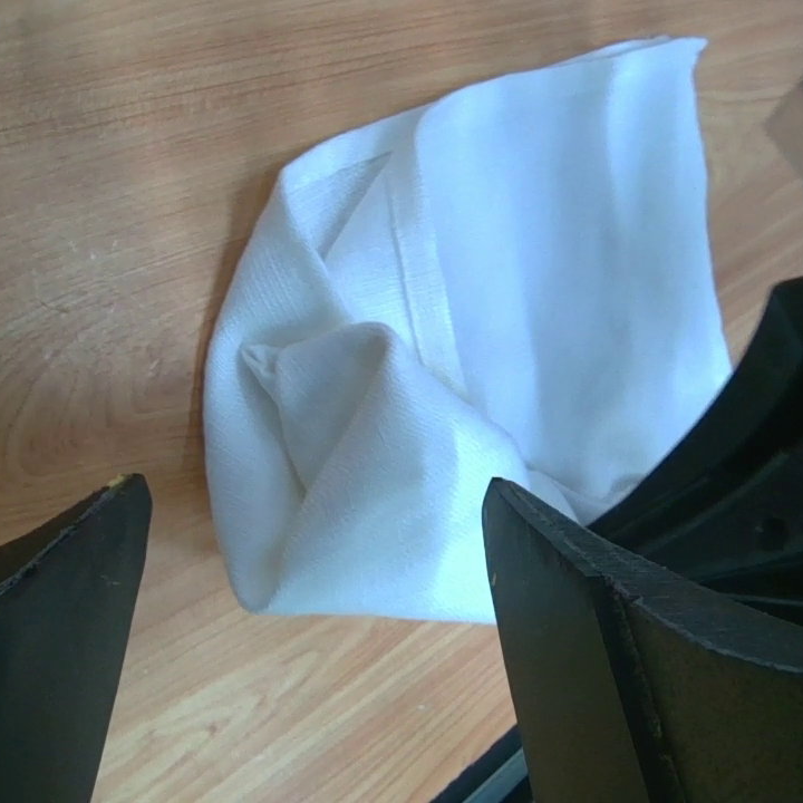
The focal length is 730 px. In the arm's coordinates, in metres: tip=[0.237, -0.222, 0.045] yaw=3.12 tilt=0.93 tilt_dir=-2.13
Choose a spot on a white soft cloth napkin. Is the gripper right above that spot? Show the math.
White soft cloth napkin: pixel (470, 338)
Where the gripper would land: (241, 473)
Gap right in the image ~ 0.084 m
Gap up in the image ~ 0.032 m
Image right, in the arm's axes = (cos(yaw), sin(yaw)) = (cos(3.12), sin(3.12)) = (-1.000, 0.022)
Image up, in the arm's axes = (-sin(yaw), cos(yaw)) = (-0.022, -1.000)
Move = gap right * image right + gap up * image up = 0.084 * (-1.000, 0.022) + 0.032 * (-0.022, -1.000) = (-0.085, -0.030) m
New position = tip + move = (0.237, -0.222) + (-0.085, -0.030) = (0.152, -0.252) m
Distance to move = sqrt((-0.085)**2 + (-0.030)**2) = 0.090 m
Lined up (within 0.02 m)? 0.090 >= 0.02, so no
